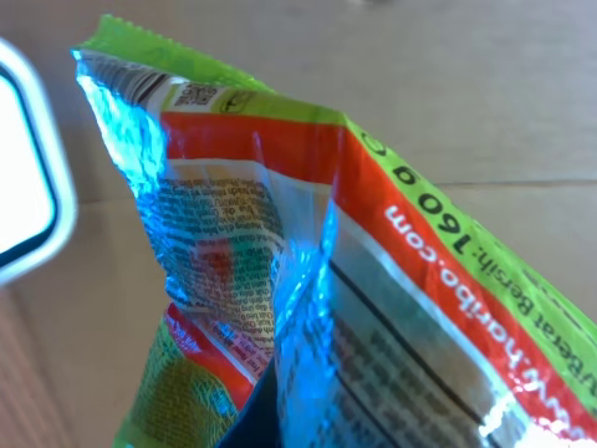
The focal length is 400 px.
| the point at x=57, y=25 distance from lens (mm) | 200 |
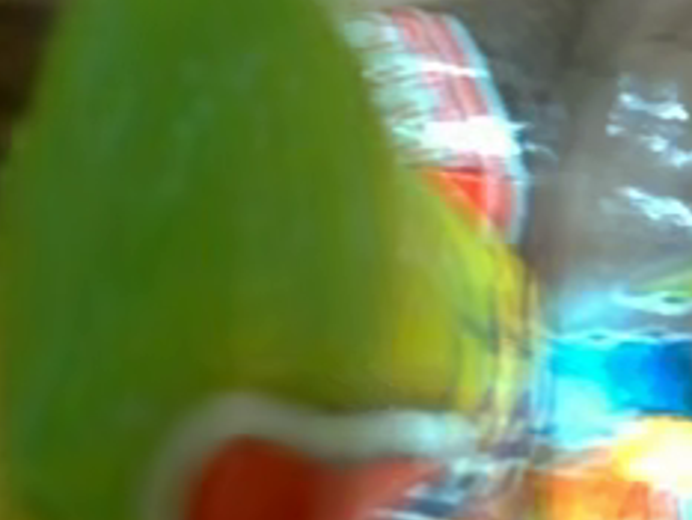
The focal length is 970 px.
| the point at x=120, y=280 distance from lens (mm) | 77 |
